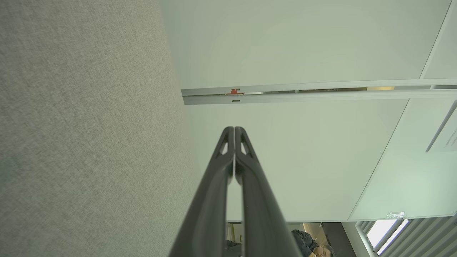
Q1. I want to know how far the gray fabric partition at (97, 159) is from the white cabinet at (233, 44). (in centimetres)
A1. About 59.0 cm.

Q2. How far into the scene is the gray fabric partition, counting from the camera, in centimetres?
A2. About 16.9 cm.

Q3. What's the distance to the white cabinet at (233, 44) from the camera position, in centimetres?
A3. About 63.9 cm.

